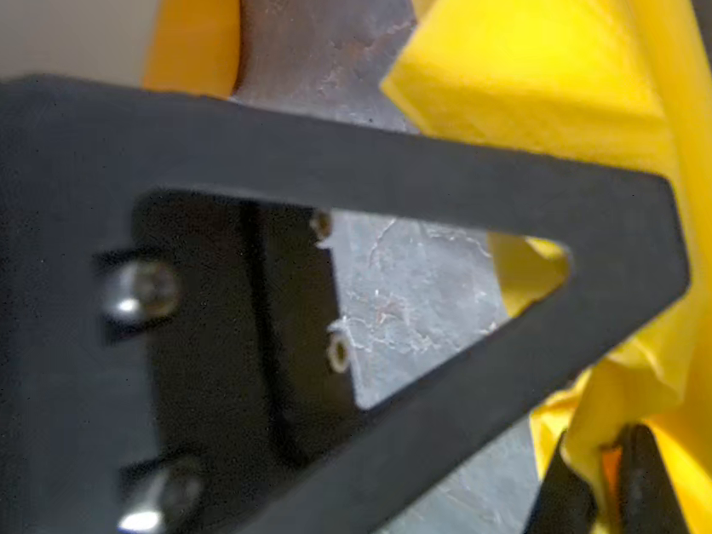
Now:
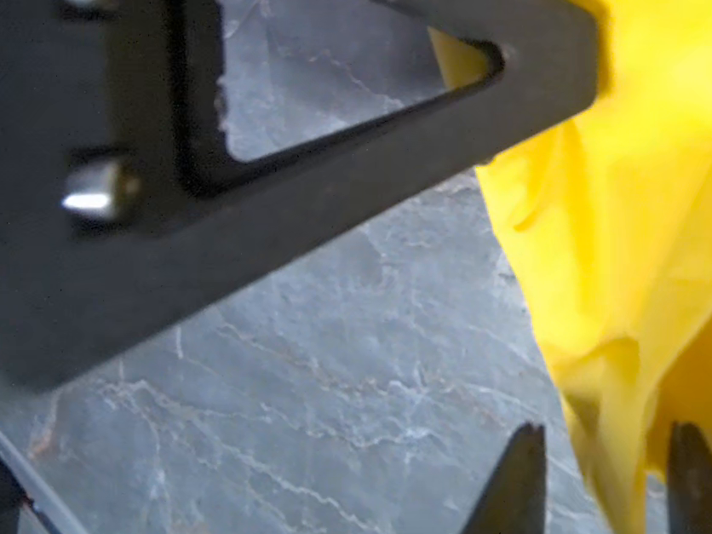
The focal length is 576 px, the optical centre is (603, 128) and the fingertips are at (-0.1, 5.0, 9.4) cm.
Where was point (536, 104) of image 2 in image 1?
[605, 307]
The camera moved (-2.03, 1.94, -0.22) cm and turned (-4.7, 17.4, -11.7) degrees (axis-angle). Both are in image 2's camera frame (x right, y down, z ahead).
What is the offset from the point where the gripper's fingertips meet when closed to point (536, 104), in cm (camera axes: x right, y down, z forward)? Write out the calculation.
Match in image 1: (605, 307)
Lens distortion: small, but non-square pixels can throw off triangulation
Depth ≈ 9.2 cm
Right of the camera = (x - centre x) · depth / focal length = (536 - 603) · 9.2 / 576 = -1.1 cm
Down from the camera = (y - centre y) · depth / focal length = (104 - 128) · 9.2 / 576 = -0.4 cm
From the fingertips = (right, down, depth) - fingertips = (-1.1, -0.4, 9.2) - (-0.1, 5.0, 9.4) = (-1.0, -5.4, -0.2) cm
Between the fingers? no
